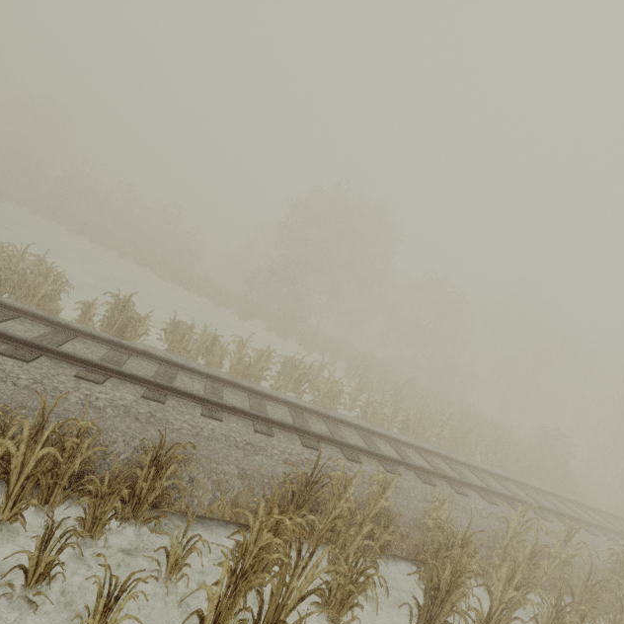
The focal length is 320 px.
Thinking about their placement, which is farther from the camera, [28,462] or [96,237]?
[96,237]

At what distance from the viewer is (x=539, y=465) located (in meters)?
16.8

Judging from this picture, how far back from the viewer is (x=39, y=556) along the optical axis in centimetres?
328

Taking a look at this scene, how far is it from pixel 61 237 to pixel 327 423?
30.6 meters

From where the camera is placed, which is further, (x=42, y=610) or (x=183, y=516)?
(x=183, y=516)

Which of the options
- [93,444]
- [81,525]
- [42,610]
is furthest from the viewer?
[93,444]

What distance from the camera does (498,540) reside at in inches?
303

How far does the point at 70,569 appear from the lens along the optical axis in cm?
396

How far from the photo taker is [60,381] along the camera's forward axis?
5.68 meters

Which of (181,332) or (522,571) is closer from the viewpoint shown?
(522,571)

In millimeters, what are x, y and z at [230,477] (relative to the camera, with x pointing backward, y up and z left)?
(-5572, -2913, 1432)

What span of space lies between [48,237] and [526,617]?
3407 centimetres

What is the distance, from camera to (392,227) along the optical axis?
3331 cm

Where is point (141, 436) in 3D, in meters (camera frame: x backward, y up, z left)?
(-5.42, -2.14, 2.92)

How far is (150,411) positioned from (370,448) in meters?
5.96

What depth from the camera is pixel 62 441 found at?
13.1 ft

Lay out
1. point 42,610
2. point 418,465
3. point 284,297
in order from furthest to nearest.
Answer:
1. point 284,297
2. point 418,465
3. point 42,610

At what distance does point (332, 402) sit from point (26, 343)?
31.9 ft

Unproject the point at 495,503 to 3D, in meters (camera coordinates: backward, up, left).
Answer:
(-9.29, -5.63, -5.40)

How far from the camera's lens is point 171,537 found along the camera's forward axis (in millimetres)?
4007

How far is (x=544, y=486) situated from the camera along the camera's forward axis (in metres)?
14.9
